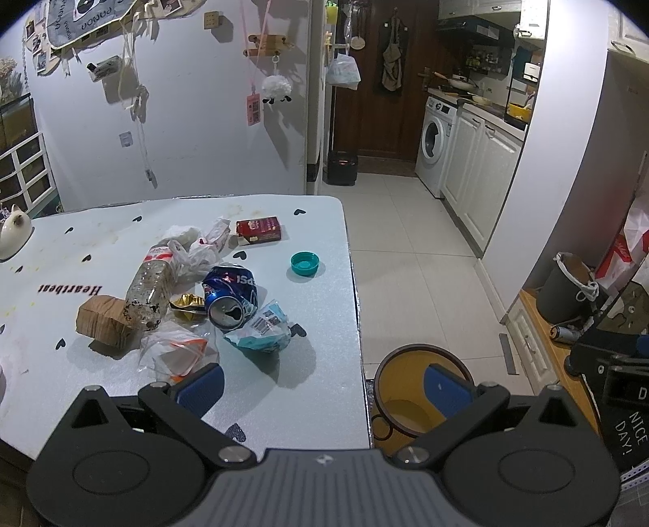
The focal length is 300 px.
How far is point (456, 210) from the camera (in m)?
2.062
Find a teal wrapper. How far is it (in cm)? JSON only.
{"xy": [263, 330], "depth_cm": 36.8}
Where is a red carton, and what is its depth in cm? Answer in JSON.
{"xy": [259, 230], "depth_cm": 58.0}
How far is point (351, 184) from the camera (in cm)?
245.2
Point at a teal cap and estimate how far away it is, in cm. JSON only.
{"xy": [305, 263], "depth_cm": 54.3}
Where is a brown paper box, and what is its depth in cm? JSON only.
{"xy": [103, 320], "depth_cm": 36.9}
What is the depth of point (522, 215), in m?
1.252
